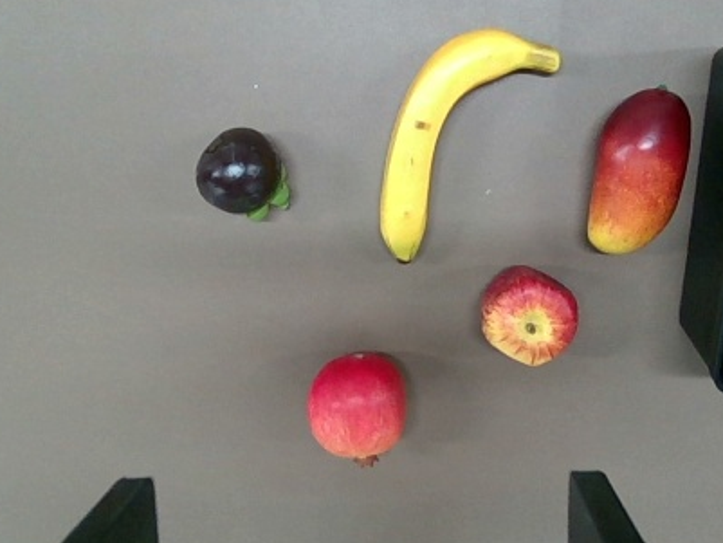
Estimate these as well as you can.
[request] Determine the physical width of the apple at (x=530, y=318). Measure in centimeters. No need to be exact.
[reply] 7
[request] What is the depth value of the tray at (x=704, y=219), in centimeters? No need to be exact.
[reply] 50
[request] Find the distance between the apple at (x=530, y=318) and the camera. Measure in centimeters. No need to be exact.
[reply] 49
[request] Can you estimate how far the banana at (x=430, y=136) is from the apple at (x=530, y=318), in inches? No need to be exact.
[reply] 6
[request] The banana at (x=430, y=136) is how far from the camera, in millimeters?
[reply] 499
